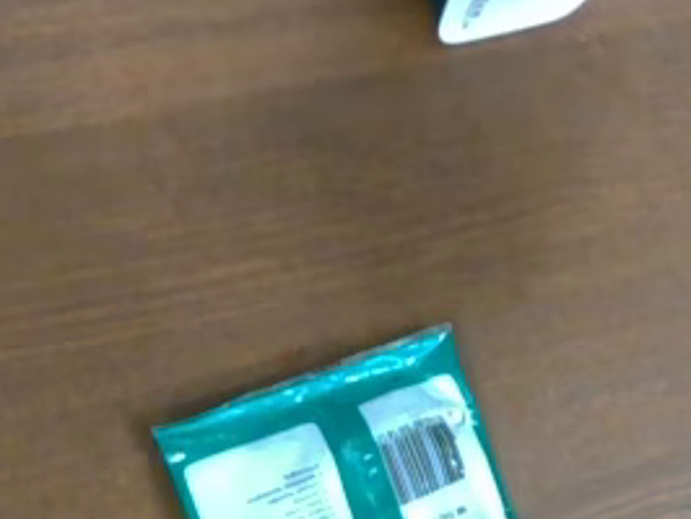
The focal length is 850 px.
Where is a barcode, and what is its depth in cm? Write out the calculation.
Position in the image: (422, 450)
Opposite edges: (389, 470), (456, 443)
Size in pixels = sqrt((456 - 389)^2 + (470 - 443)^2) = 72 px
Real size ≈ 3.3 cm
Distance = focal length * real size / size in pixels = 850 * 3.3 / 72 = 39.0 cm
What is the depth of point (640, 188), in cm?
44.4
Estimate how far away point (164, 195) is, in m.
0.396
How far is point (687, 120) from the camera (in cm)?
46.1
